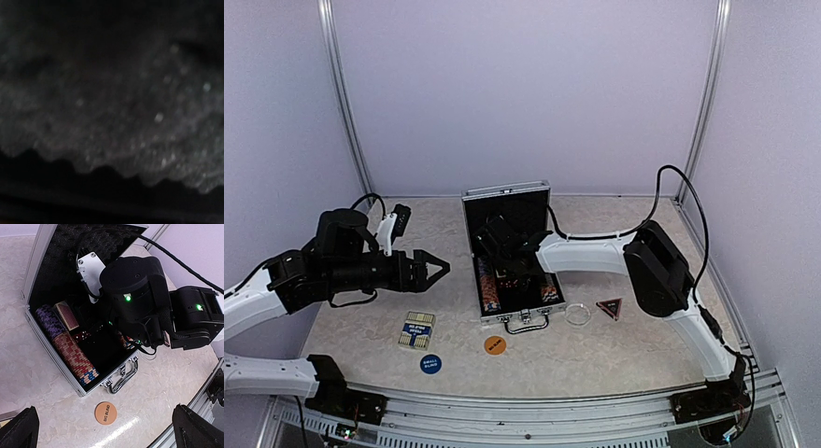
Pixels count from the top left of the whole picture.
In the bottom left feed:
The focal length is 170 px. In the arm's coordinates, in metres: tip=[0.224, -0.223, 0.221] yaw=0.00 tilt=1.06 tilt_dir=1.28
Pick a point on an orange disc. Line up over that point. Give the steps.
Orange disc: at (106, 413)
Where the gripper would land: (51, 419)
Offset right in the image: about 0.109 m
Offset up in the image: about 0.018 m
Image right, in the arm's axes = (cos(yaw), sin(yaw)) = (cos(0.00), sin(0.00)) = (1.000, 0.000)
Image up, in the arm's axes = (-sin(yaw), cos(yaw)) = (0.000, 1.000)
Move = offset right * image right + offset up * image up = 0.109 * (1.000, 0.000) + 0.018 * (0.000, 1.000) = (0.109, 0.018) m
Goal = tip + move = (0.224, -0.223) + (0.109, 0.018) = (0.333, -0.205) m
Distance to move = sqrt(0.109^2 + 0.018^2) = 0.110 m
Lined up before the move (within 0.02 m)? 0.110 >= 0.02, so no
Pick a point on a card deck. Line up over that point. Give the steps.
Card deck: at (67, 315)
Where the gripper would land: (51, 419)
Offset right in the image: about 0.006 m
Offset up in the image: about 0.208 m
Image right, in the arm's axes = (cos(yaw), sin(yaw)) = (cos(0.00), sin(0.00)) = (1.000, 0.000)
Image up, in the arm's axes = (-sin(yaw), cos(yaw)) = (0.000, 1.000)
Move = offset right * image right + offset up * image up = 0.006 * (1.000, 0.000) + 0.208 * (0.000, 1.000) = (0.006, 0.208) m
Goal = tip + move = (0.224, -0.223) + (0.006, 0.208) = (0.230, -0.015) m
Distance to move = sqrt(0.006^2 + 0.208^2) = 0.208 m
Lined up before the move (within 0.02 m)? 0.208 >= 0.02, so no
